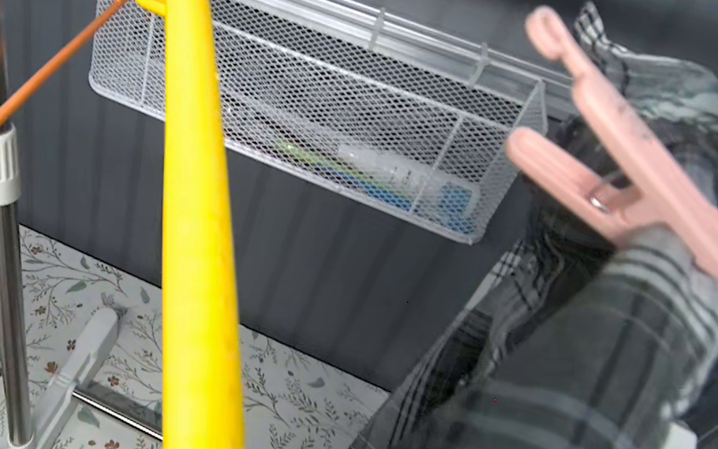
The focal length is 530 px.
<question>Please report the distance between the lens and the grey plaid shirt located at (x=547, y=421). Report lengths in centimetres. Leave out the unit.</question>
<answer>13.7</answer>
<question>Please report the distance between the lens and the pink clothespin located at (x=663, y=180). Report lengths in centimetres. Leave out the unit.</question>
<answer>16.4</answer>
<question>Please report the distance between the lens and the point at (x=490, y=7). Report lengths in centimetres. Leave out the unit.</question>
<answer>50.9</answer>
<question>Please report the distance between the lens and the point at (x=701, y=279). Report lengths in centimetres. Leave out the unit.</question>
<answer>16.5</answer>
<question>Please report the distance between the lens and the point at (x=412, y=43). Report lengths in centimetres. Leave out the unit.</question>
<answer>51.3</answer>
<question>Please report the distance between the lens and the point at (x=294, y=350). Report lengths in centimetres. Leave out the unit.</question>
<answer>78.5</answer>
